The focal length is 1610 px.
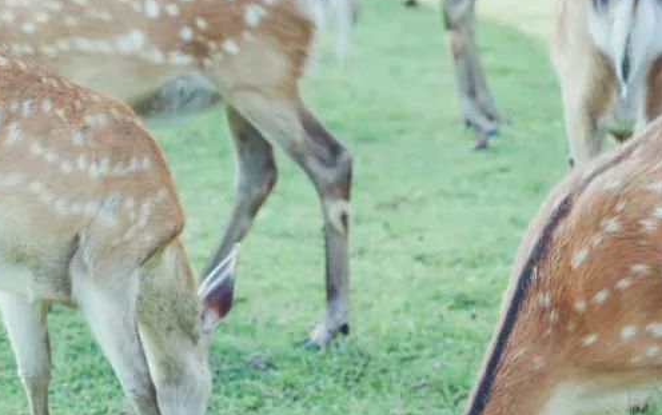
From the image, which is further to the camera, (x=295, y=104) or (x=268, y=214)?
(x=268, y=214)

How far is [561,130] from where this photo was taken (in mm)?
7226

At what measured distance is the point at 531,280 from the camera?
3.25 meters

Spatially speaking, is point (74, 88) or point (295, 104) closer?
point (74, 88)

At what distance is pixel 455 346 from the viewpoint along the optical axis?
16.6 feet

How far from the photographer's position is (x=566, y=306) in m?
3.19

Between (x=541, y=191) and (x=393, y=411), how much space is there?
2.06 metres

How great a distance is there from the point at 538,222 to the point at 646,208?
264mm

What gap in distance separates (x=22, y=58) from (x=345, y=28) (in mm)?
1481

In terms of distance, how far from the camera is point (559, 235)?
3285mm

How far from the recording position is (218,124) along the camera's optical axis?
7.32m

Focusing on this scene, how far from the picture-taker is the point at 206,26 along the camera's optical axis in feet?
16.6

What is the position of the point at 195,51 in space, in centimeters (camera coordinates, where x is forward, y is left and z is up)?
(508, 43, 49)

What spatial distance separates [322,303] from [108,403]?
1.05 metres

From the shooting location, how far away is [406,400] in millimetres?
4685

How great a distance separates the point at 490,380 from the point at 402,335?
2.00 metres

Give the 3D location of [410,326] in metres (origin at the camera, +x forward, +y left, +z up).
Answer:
(5.20, -0.26, -0.39)

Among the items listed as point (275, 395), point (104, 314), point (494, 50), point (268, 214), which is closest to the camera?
point (104, 314)

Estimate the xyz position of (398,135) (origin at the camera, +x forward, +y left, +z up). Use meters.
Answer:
(7.18, -0.30, 0.32)

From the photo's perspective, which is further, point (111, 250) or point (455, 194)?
point (455, 194)

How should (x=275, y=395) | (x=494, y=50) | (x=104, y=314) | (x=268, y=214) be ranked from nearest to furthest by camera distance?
(x=104, y=314), (x=275, y=395), (x=268, y=214), (x=494, y=50)

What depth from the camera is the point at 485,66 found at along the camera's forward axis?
8.19 metres

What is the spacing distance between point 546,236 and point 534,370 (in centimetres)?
30
